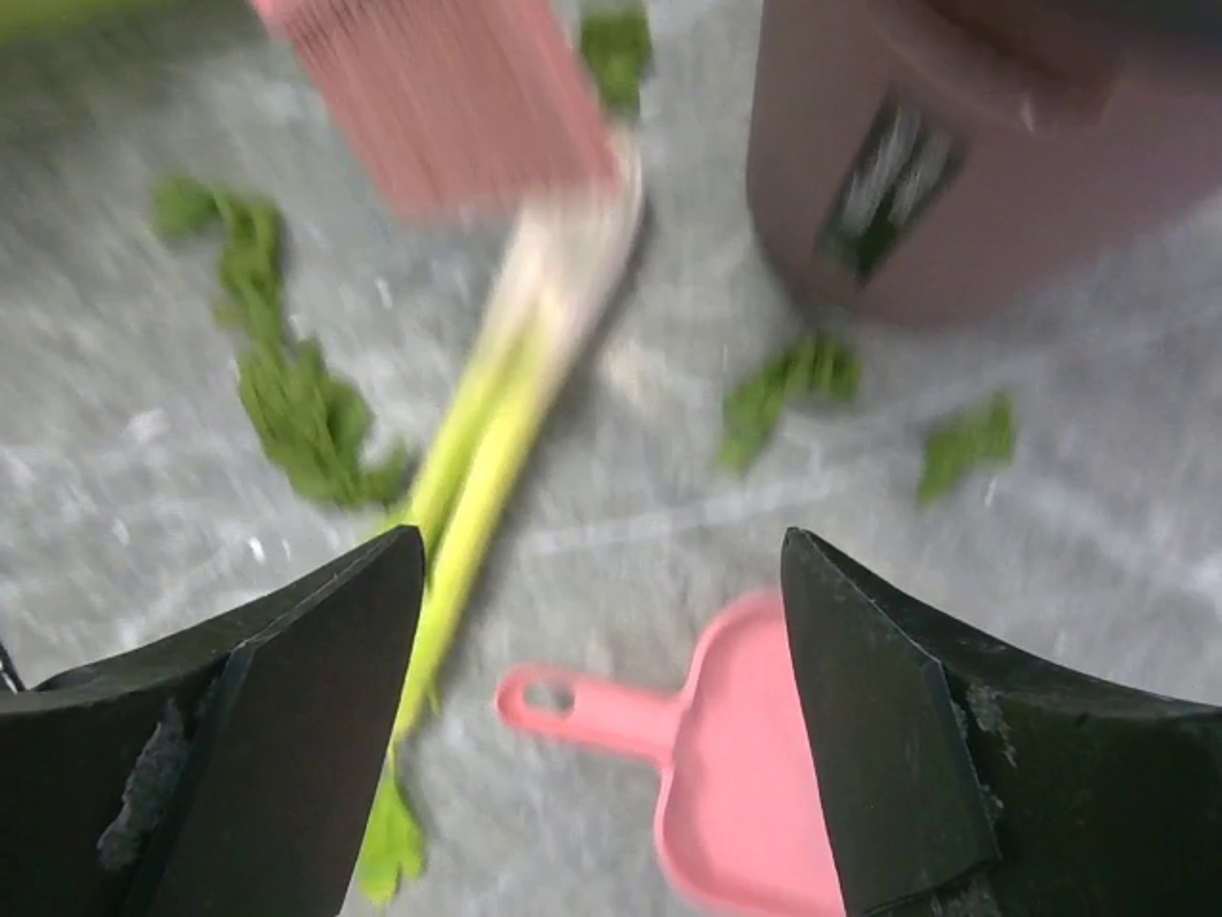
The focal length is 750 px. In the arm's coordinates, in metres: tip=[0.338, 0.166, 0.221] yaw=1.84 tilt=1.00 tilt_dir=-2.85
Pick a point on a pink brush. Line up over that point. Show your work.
Pink brush: at (461, 100)
Where the gripper would land: (636, 546)
Offset right in the image ≈ -0.035 m
Offset up in the image ≈ 0.105 m
Image right, in the arm's axes = (cos(yaw), sin(yaw)) = (cos(1.84), sin(1.84)) = (-0.266, 0.964)
Image up, in the arm's axes = (-sin(yaw), cos(yaw)) = (-0.964, -0.266)
Move = offset right * image right + offset up * image up = -0.035 * (-0.266, 0.964) + 0.105 * (-0.964, -0.266) = (-0.092, -0.062) m
Target = tip + move = (0.338, 0.166) + (-0.092, -0.062) = (0.246, 0.104) m
Length of the move = sqrt((-0.092)^2 + (-0.062)^2) = 0.111 m
Lined up already (within 0.02 m)? 0.111 >= 0.02, so no
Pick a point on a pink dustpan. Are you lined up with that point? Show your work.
Pink dustpan: at (739, 835)
Where the gripper would land: (636, 546)
Offset right in the image ≈ 0.048 m
Offset up in the image ≈ -0.131 m
Image right, in the arm's axes = (cos(yaw), sin(yaw)) = (cos(1.84), sin(1.84)) = (-0.266, 0.964)
Image up, in the arm's axes = (-sin(yaw), cos(yaw)) = (-0.964, -0.266)
Move = offset right * image right + offset up * image up = 0.048 * (-0.266, 0.964) + (-0.131) * (-0.964, -0.266) = (0.114, 0.081) m
Target = tip + move = (0.338, 0.166) + (0.114, 0.081) = (0.452, 0.247) m
Length of the move = sqrt(0.114^2 + 0.081^2) = 0.140 m
Lined up (within 0.02 m)? 0.140 >= 0.02, so no
